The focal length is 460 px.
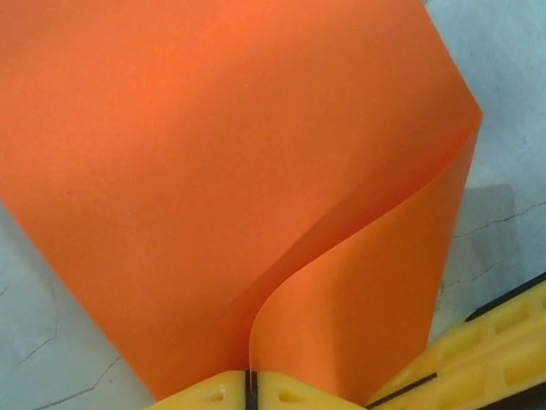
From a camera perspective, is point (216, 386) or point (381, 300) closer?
point (216, 386)

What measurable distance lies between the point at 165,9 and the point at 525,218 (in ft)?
0.347

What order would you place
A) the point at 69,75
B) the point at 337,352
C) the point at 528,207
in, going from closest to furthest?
1. the point at 69,75
2. the point at 337,352
3. the point at 528,207

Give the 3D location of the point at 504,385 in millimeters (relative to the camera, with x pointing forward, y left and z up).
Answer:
(76, -39, -30)

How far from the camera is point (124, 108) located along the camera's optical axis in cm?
8.2

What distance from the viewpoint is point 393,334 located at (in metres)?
0.107

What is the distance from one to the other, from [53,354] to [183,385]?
0.025 metres

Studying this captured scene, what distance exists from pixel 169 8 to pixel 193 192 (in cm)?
3.5

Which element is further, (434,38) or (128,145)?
(434,38)

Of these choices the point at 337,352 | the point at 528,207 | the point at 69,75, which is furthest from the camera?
the point at 528,207

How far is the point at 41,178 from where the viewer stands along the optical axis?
7.6 centimetres

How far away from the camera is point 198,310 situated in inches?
3.47

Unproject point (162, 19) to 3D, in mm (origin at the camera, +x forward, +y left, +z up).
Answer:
(84, 20, 34)

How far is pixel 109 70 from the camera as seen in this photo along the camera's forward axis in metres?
0.081

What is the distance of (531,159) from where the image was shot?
12.7cm

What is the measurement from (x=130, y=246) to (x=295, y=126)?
4.1 centimetres

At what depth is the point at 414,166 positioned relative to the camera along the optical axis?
109mm

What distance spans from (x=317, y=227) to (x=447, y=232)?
3.6 cm

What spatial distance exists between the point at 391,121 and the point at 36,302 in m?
0.083

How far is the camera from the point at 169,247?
8.5 centimetres

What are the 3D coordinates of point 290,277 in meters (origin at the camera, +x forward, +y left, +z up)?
(0.095, -0.004, -0.015)

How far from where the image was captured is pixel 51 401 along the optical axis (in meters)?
0.078

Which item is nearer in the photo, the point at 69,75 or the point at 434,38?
the point at 69,75
